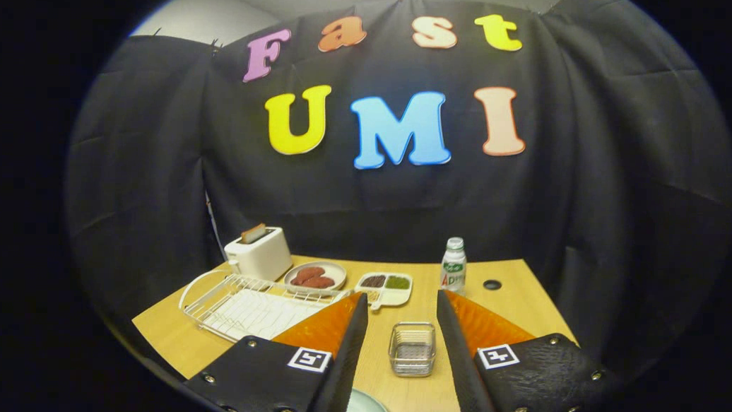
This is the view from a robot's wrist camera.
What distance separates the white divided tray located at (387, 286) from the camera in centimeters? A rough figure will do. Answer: 61 cm, roughly.
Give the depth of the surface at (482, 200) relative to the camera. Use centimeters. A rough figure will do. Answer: The depth is 74 cm.
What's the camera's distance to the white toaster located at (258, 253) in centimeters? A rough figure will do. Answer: Close to 62 cm.
